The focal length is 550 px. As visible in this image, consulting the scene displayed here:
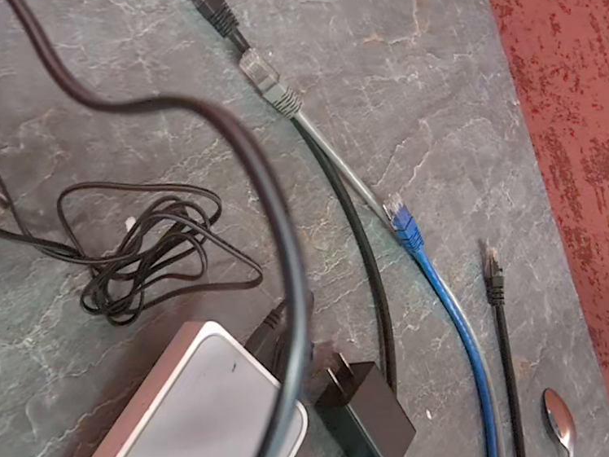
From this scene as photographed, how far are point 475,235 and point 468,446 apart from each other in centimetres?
15.7

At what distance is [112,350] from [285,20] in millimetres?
233

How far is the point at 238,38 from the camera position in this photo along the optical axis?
0.326 metres

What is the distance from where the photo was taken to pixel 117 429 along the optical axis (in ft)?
0.687

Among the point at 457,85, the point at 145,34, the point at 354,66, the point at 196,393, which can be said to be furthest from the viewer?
the point at 457,85

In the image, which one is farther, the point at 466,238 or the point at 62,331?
the point at 466,238

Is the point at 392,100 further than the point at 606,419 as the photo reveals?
No

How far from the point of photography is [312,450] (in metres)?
0.297

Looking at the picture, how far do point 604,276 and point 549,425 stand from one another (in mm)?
209

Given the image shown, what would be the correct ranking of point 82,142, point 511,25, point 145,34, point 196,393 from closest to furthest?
point 196,393 → point 82,142 → point 145,34 → point 511,25

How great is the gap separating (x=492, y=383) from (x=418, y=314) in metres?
0.095

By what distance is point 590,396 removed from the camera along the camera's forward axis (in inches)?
21.11

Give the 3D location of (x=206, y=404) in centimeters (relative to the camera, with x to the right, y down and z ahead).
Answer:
(-4.2, 6.8, 22.0)

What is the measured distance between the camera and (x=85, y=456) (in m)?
0.214

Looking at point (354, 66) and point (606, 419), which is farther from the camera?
point (606, 419)

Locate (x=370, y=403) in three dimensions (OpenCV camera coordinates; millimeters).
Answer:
(33, 89, 300)

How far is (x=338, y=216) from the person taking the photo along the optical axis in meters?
0.358

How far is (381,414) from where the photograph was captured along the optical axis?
0.998 ft

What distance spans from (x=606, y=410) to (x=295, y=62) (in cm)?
43.4

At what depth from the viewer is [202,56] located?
0.313m

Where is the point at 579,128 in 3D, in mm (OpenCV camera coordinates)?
(277, -94, 614)

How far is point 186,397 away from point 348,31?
290mm

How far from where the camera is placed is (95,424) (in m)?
0.220
